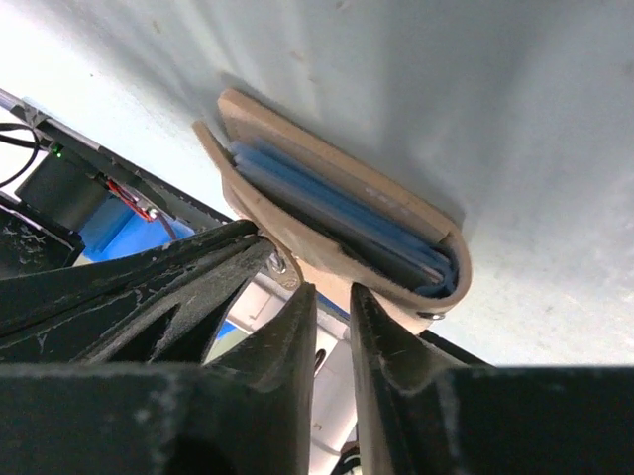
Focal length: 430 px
Going straight from the surface at (x=556, y=250) to the surface at (x=401, y=357) covers 34 millimetres.
Measured from the camera, the surface at (x=401, y=357) is 81 millimetres away.
As far as I can tell, the surface at (x=64, y=100) is 241 millimetres from the camera.
